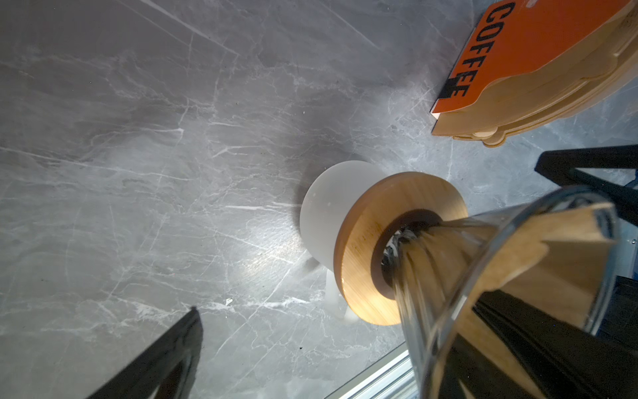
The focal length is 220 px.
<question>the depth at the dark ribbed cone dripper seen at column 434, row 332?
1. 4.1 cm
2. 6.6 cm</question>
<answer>2. 6.6 cm</answer>
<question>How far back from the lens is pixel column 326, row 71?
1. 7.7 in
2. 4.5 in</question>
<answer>1. 7.7 in</answer>
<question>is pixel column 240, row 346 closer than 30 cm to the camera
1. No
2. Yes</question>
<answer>2. Yes</answer>
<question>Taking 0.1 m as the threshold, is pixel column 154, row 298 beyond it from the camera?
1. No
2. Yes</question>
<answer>2. Yes</answer>
